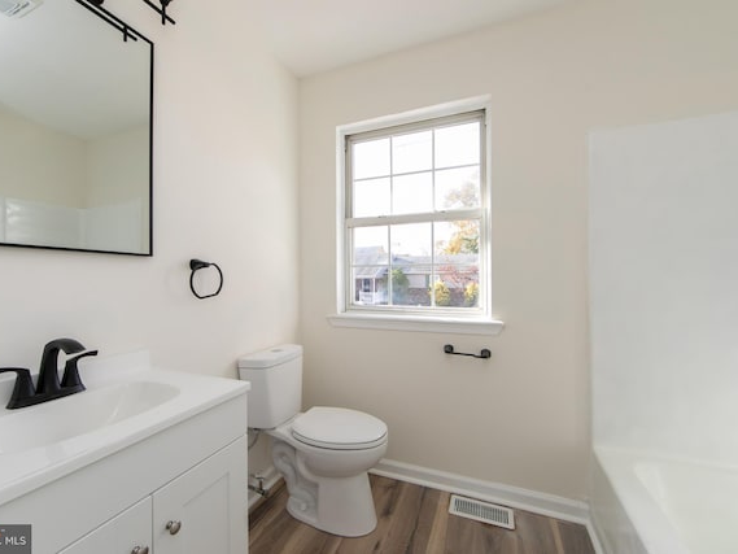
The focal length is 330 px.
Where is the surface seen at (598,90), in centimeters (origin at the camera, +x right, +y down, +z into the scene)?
(104, -85, 157)

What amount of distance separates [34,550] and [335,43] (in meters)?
2.20

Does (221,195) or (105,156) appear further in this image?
(221,195)

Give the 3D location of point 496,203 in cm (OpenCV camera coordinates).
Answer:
(64, -38, 173)

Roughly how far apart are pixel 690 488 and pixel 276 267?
2.02m

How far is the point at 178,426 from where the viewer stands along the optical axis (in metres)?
0.79

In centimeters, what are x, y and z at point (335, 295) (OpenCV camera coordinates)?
(-21, 11, 206)

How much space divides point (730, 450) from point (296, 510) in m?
1.81

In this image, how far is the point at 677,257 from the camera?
141 cm

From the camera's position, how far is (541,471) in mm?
1652

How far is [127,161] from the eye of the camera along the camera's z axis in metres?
1.11

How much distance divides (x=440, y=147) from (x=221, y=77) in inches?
47.1

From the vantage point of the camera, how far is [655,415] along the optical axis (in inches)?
56.1

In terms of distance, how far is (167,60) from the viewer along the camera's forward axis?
1260 millimetres

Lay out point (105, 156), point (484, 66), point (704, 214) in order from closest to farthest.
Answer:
point (105, 156) → point (704, 214) → point (484, 66)

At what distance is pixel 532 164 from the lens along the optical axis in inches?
65.6

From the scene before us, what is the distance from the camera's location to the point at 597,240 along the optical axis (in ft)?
4.94

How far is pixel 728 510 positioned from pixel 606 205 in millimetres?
1189

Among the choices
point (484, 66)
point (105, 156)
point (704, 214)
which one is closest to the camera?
point (105, 156)

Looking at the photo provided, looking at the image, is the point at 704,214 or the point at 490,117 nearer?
the point at 704,214

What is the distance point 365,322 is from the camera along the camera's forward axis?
1.96 metres

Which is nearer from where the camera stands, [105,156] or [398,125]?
[105,156]

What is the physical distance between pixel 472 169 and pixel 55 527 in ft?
6.66
